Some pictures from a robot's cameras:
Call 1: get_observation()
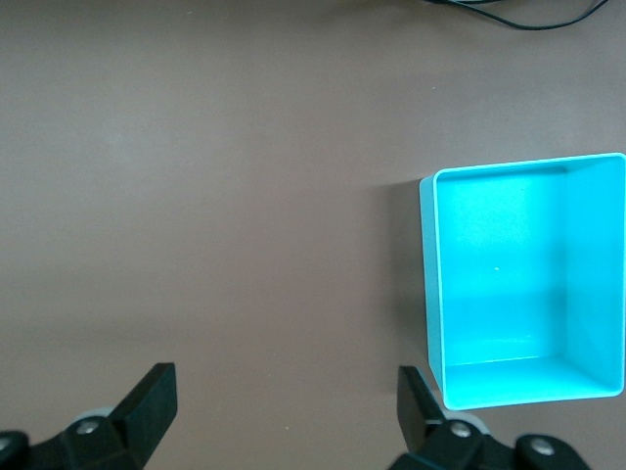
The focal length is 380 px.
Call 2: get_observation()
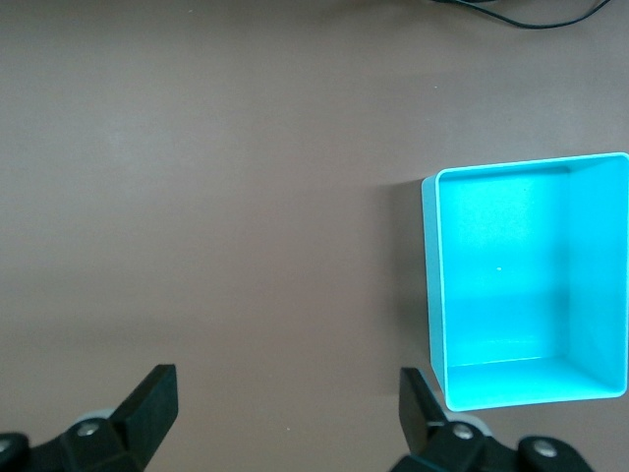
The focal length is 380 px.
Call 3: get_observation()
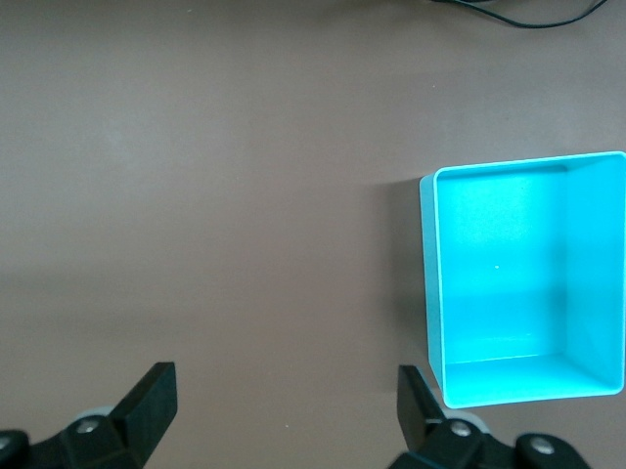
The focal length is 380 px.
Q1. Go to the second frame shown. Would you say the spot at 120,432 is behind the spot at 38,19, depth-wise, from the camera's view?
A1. no

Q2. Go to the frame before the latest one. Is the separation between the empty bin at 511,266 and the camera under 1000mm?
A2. yes

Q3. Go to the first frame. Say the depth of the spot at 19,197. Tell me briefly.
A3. Maybe 569mm.

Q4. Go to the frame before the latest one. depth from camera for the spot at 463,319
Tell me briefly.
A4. 588mm or so.

